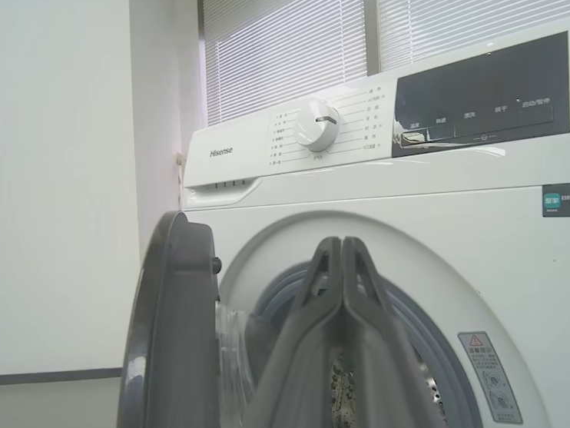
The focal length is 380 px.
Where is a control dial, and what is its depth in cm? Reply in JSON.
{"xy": [317, 125], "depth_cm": 44.1}
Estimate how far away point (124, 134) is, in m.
1.64
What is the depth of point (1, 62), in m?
1.48
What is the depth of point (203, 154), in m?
0.58
